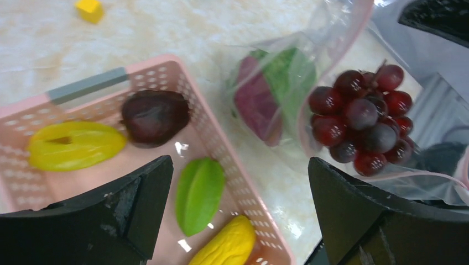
Euclidean the magenta sweet potato seen at column 255, row 102–the yellow star-shaped fruit seen at column 74, row 145	20.5 centimeters.
the green pod measured length	10.0 centimeters.
breadth of the green pod	5.4 centimeters.
width across the yellow star-shaped fruit	5.6 centimeters.
measured depth of the green pod	28.4 centimeters.
